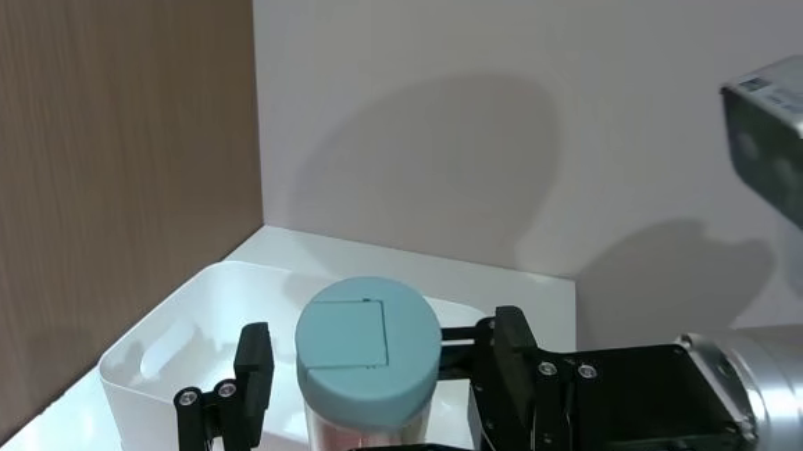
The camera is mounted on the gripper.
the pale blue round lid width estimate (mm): 45
